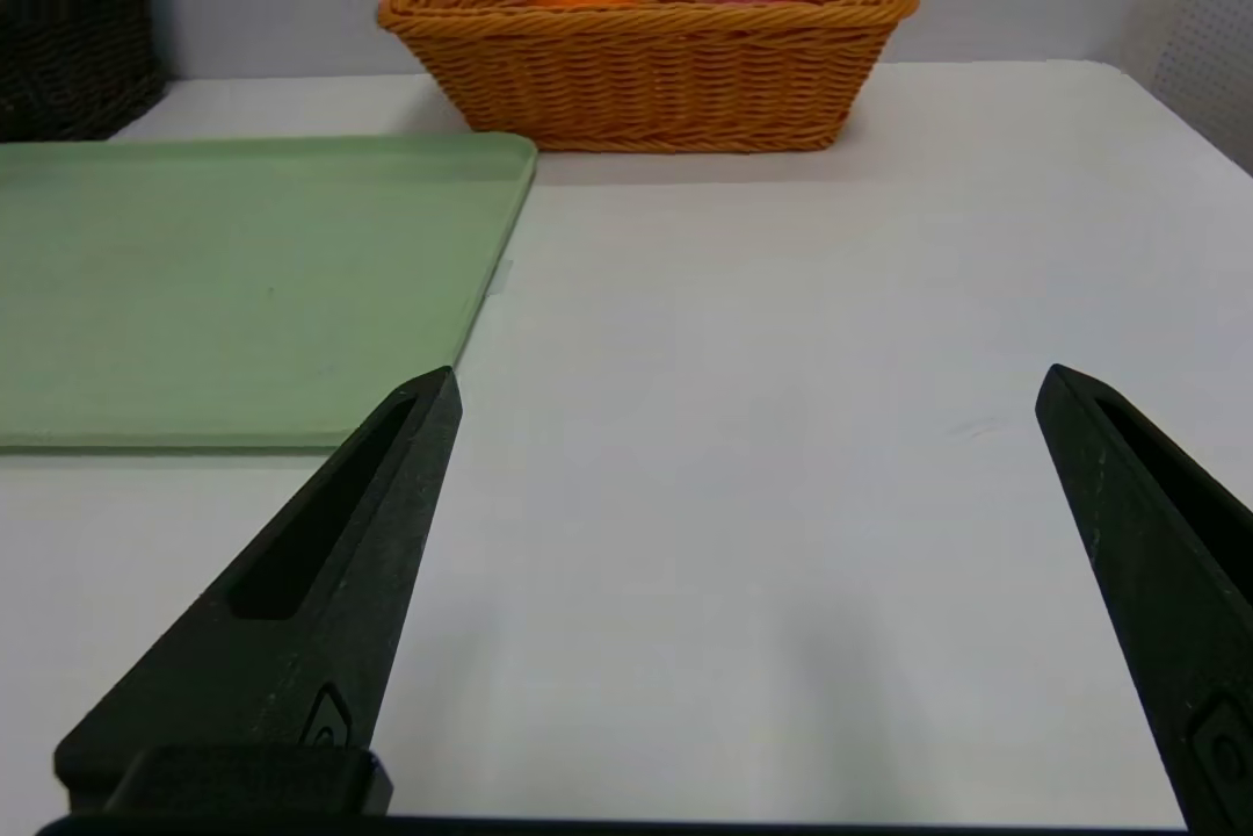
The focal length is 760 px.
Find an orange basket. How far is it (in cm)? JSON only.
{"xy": [647, 86], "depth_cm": 42.5}
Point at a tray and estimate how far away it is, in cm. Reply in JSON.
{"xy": [201, 279], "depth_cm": 36.3}
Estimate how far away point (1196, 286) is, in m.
0.341
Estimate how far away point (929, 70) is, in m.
0.569
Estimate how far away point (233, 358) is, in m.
0.314
